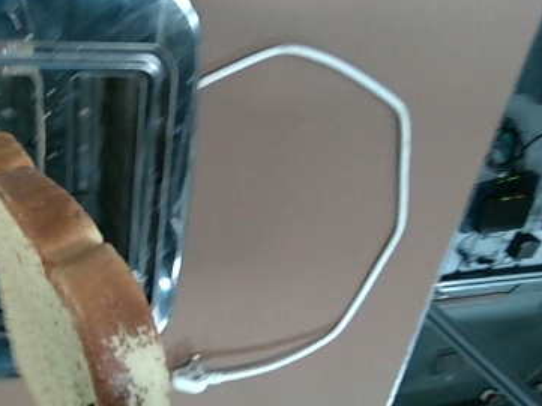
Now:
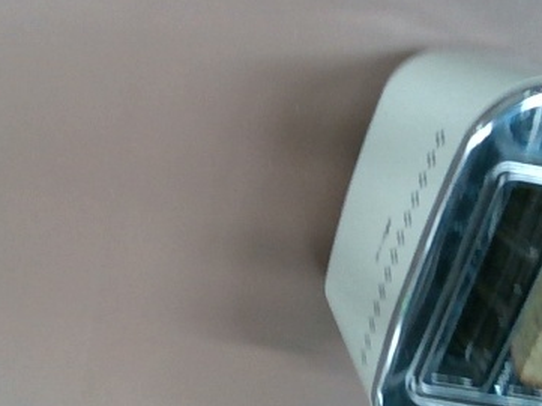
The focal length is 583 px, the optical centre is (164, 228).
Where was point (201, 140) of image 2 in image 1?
out of view
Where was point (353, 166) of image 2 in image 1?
out of view
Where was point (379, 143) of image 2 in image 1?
out of view
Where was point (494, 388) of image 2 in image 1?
hidden
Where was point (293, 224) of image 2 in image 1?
out of view
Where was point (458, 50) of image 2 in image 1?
out of view
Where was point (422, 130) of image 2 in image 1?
out of view
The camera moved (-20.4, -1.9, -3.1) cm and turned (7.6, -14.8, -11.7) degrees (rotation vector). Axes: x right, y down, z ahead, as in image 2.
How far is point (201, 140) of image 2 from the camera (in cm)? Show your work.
Same point in image 1: out of view, so can't triangulate
Depth by eye ≈ 49.8 cm
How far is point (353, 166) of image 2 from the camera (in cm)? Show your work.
Same point in image 1: out of view, so can't triangulate
Depth by eye ≈ 50.2 cm
